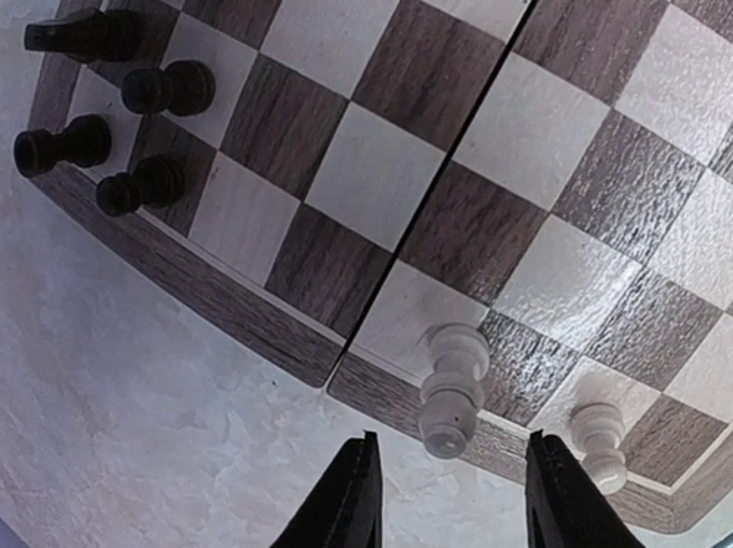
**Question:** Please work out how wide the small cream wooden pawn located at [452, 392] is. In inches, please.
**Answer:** 0.6 in

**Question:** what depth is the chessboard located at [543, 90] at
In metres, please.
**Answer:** 0.123 m

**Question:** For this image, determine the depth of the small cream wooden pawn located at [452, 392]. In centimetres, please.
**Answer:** 11.0 cm

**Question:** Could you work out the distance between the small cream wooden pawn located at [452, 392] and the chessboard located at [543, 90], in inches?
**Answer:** 2.9 in

